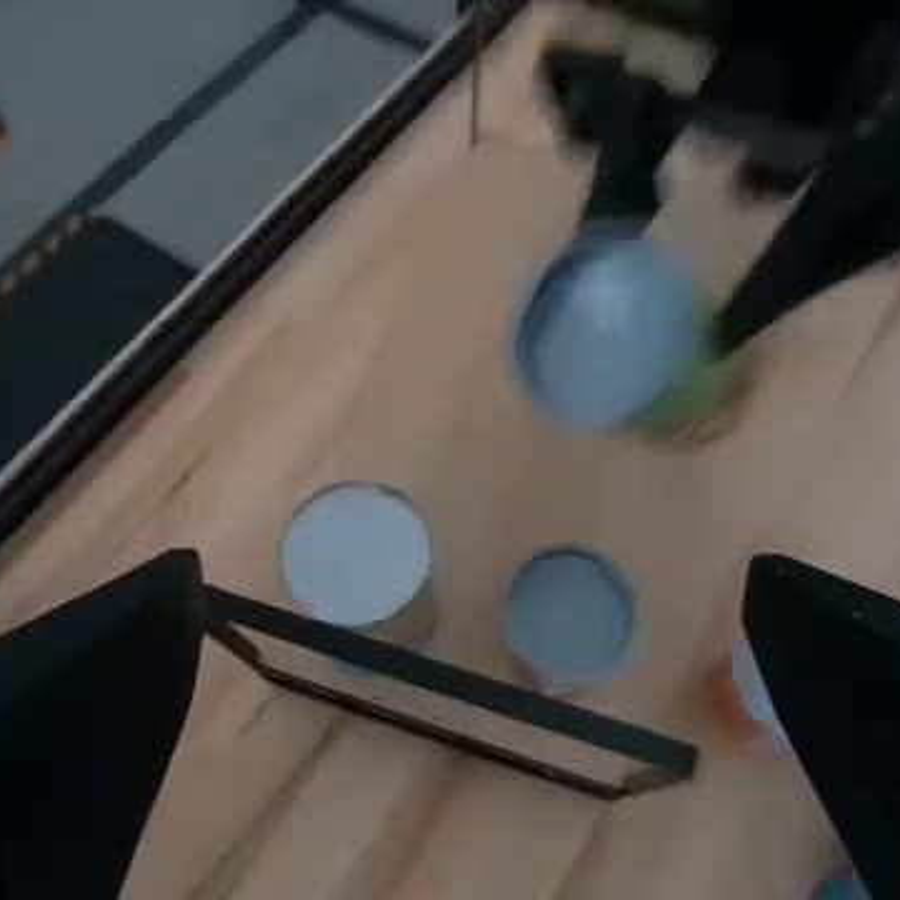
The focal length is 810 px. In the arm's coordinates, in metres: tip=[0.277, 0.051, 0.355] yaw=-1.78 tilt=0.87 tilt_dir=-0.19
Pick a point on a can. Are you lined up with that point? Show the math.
Can: at (353, 551)
Where the gripper would land, going straight down: (459, 835)
Gap right in the picture ≈ -0.044 m
Gap up in the picture ≈ 0.101 m
Picture right, in the arm's axes = (cos(yaw), sin(yaw)) = (cos(-1.78), sin(-1.78)) = (-0.208, -0.978)
Picture up, in the arm's axes = (-sin(yaw), cos(yaw)) = (0.978, -0.208)
Move = gap right * picture right + gap up * picture up = -0.044 * (-0.208, -0.978) + 0.101 * (0.978, -0.208) = (0.108, 0.022) m
Target = tip + move = (0.277, 0.051) + (0.108, 0.022) = (0.385, 0.073) m
Length of the move = sqrt(0.108^2 + 0.022^2) = 0.110 m
Lined up (within 0.02 m)? 0.110 >= 0.02, so no
